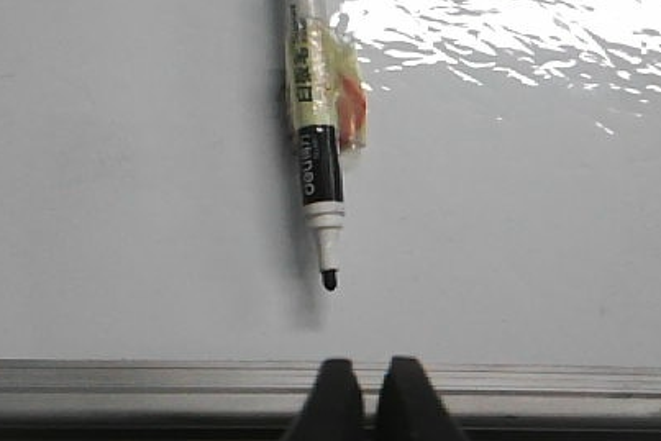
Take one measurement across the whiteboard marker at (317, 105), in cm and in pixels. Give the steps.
True size ≈ 1.6 cm
Opposite edges: (291, 109), (335, 104)
Size in pixels = √((335 − 291)² + (109 − 104)²) = 44 px
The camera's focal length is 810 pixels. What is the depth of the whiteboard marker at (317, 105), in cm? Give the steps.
Distance from the camera = focal length × true size ÷ size in pixels = 810 × 1.6 ÷ 44 = 29.5 cm
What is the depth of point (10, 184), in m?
0.286
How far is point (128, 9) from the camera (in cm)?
31.2
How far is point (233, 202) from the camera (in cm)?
29.4
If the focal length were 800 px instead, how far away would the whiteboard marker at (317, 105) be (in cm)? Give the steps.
Distance from the camera = focal length × true size ÷ size in pixels = 800 × 1.6 ÷ 44 = 29.1 cm
